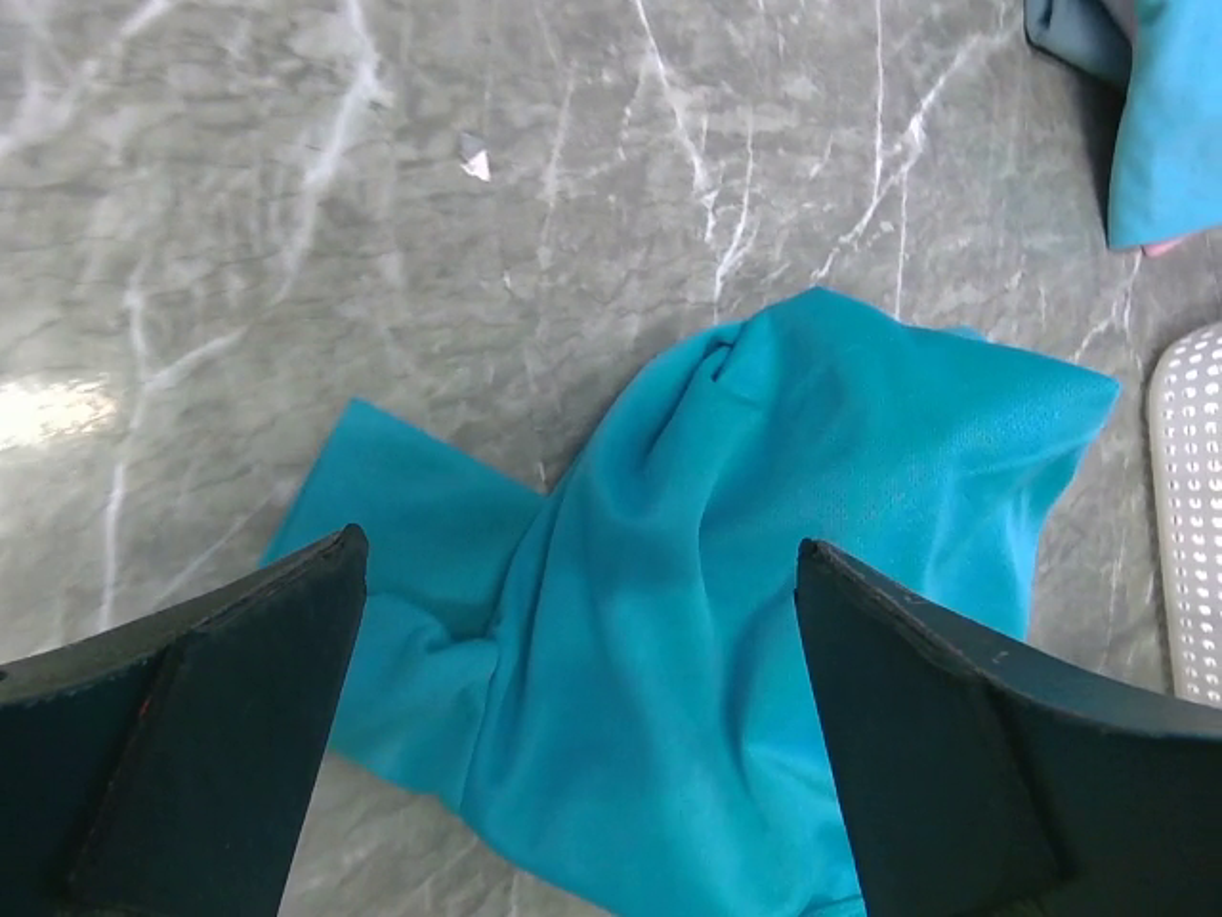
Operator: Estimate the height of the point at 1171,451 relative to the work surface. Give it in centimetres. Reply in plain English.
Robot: Relative to the work surface, the height of the point at 1171,451 is 1.9 cm.
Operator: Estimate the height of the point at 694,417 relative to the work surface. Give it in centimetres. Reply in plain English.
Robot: Measured up from the work surface, the point at 694,417 is at 3.7 cm.
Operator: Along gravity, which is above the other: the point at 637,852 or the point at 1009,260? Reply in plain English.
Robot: Of the point at 637,852 and the point at 1009,260, the point at 637,852 is higher.
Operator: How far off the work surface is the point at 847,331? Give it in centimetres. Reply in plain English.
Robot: The point at 847,331 is 6.6 cm above the work surface.
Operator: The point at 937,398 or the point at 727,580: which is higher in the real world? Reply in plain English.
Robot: The one that's higher is the point at 937,398.
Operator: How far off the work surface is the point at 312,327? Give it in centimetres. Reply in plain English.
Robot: Relative to the work surface, the height of the point at 312,327 is 0.0 cm.
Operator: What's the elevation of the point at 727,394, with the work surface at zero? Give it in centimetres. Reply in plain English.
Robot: Measured up from the work surface, the point at 727,394 is at 4.1 cm.
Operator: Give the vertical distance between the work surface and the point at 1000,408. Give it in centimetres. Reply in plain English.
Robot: Relative to the work surface, the height of the point at 1000,408 is 10.7 cm.
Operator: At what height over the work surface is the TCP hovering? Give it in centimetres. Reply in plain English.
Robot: To bring its tips level with the work surface, the hand must descend 10.3 cm.
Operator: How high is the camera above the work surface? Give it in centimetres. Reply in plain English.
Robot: The camera is 23.4 cm above the work surface.
